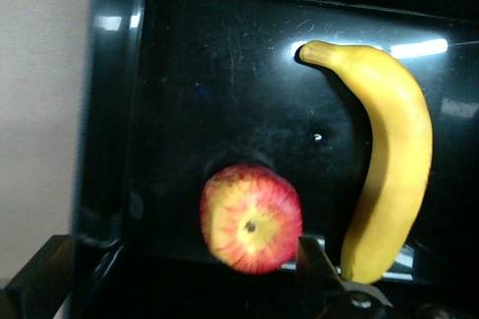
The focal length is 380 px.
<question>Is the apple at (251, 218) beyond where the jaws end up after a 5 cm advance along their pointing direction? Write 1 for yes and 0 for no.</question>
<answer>1</answer>
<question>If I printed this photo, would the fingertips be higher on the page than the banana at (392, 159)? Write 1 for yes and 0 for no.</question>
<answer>0</answer>
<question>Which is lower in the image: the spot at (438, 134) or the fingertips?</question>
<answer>the fingertips</answer>
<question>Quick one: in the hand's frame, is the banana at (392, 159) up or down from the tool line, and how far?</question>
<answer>up by 2.0 cm</answer>
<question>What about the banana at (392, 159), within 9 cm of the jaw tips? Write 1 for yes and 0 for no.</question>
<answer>0</answer>
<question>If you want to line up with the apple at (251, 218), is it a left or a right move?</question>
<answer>right</answer>
